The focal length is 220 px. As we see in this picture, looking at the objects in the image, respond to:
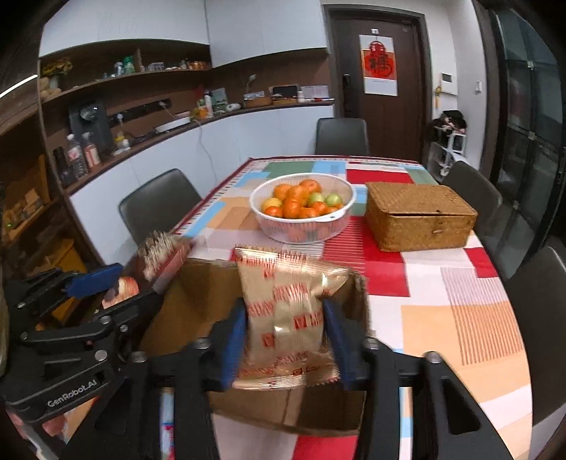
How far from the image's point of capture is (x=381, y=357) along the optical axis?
0.07 metres

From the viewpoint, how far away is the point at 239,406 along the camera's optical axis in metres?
0.23

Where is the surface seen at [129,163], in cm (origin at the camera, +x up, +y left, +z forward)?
(40.5, 78.9, 83.4)

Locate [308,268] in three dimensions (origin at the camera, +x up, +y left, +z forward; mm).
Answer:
(-13, -11, 114)

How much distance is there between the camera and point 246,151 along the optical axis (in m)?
1.90

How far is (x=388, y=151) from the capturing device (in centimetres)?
200.9

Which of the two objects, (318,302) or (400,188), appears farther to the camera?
(400,188)

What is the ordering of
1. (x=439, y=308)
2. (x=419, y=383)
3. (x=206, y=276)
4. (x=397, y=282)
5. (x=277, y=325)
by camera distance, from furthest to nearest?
(x=397, y=282), (x=439, y=308), (x=206, y=276), (x=277, y=325), (x=419, y=383)

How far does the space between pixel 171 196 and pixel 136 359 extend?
91.3cm

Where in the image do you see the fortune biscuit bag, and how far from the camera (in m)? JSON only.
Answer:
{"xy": [287, 311], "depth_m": 0.106}

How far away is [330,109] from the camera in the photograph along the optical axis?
4.960 feet

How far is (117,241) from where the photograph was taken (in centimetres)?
82.9

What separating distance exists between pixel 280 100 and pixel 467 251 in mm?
1853

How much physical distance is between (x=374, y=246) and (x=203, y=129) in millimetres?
1472

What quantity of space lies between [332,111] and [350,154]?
18.61 inches

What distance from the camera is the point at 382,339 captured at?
284 mm

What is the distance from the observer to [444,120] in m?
1.34

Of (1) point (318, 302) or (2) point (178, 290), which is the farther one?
(2) point (178, 290)
